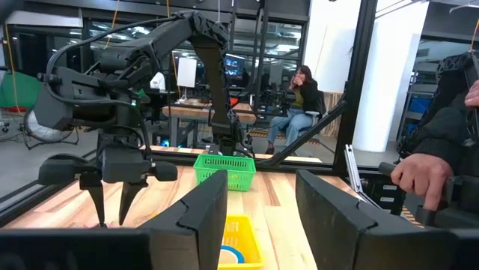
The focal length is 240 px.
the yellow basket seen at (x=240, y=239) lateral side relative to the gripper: left
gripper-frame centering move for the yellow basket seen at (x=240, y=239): 12 mm left and 229 mm down
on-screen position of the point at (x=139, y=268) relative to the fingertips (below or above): below
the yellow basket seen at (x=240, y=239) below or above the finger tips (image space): below
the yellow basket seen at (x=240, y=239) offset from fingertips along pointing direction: 210 mm
